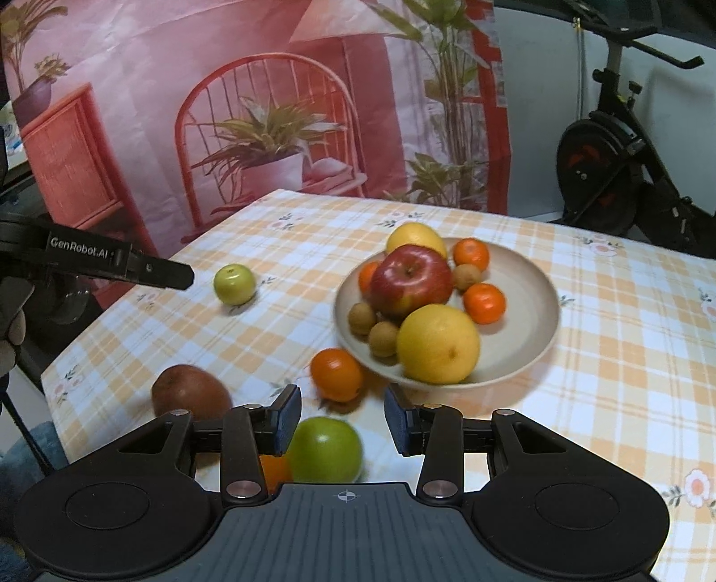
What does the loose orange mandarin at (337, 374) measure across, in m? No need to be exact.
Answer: 0.04 m
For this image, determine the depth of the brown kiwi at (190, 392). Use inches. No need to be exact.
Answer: 8 in
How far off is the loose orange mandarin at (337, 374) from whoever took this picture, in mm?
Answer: 225 mm
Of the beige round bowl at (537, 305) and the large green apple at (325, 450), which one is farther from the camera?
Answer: the beige round bowl
